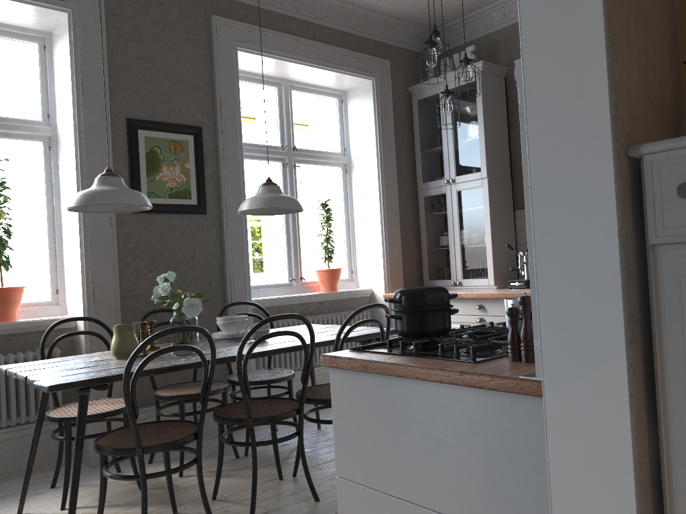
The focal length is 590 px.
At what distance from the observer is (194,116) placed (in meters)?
4.15

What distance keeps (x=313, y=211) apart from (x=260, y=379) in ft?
20.3

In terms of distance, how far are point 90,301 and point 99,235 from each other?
1.34ft

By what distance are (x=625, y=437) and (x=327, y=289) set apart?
4173mm

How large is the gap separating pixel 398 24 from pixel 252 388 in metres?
3.47

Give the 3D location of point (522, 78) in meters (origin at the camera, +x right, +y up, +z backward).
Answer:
(0.32, 0.37, -1.22)

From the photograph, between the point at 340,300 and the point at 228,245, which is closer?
the point at 228,245

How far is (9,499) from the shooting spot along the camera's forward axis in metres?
3.10

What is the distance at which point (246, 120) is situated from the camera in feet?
29.5

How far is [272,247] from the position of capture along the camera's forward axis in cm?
917

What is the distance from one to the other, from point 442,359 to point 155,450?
1.42 meters

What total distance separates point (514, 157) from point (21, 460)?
14.0ft

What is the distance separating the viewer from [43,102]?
12.7 ft

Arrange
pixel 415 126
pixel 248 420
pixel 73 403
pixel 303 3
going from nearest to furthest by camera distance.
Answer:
1. pixel 248 420
2. pixel 73 403
3. pixel 303 3
4. pixel 415 126

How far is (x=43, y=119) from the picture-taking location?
3.87 m

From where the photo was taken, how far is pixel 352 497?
1.69 meters

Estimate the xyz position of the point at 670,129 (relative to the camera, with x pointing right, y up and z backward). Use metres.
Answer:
(0.61, 0.26, -1.19)

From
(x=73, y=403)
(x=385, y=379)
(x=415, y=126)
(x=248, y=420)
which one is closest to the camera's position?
(x=385, y=379)

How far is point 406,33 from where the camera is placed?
5.56 m

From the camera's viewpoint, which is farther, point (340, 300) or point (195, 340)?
point (340, 300)

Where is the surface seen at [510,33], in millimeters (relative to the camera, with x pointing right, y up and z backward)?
(1244, 1961, -5192)

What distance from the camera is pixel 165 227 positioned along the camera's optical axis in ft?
13.0

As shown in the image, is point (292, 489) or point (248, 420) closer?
point (248, 420)
